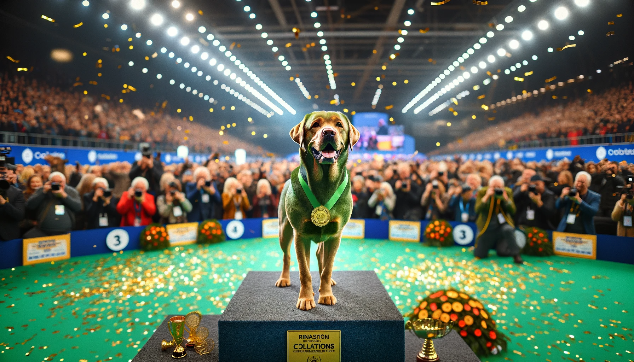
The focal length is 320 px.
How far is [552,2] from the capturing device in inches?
284

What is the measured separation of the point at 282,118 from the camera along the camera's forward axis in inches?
733

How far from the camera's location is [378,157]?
14469 millimetres

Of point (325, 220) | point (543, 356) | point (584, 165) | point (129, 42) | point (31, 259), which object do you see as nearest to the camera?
point (325, 220)

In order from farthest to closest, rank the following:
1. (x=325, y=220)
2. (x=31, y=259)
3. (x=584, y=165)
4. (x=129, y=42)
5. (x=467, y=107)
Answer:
1. (x=467, y=107)
2. (x=129, y=42)
3. (x=584, y=165)
4. (x=31, y=259)
5. (x=325, y=220)

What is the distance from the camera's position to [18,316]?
3686 mm

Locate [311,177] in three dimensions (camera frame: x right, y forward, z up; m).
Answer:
(-0.04, 2.07, 0.02)

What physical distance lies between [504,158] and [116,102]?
1249cm

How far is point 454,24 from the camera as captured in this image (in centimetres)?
956

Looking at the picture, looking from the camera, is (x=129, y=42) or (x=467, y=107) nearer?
(x=129, y=42)

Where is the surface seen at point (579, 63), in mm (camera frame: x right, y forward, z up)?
(5731, 7078, 2574)

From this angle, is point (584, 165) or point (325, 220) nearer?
point (325, 220)

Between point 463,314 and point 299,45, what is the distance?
431 inches

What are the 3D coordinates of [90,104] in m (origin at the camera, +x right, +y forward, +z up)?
(-6.49, 9.29, 2.20)

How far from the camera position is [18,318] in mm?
3621

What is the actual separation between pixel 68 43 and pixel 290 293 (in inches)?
354

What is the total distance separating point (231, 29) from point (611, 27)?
9208 mm

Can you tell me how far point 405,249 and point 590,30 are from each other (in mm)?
5752

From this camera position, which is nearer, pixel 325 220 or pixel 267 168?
pixel 325 220

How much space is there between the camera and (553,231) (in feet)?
22.7

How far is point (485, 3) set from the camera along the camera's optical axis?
4.21m

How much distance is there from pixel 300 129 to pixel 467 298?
7.62 ft

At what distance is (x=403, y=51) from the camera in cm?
1308
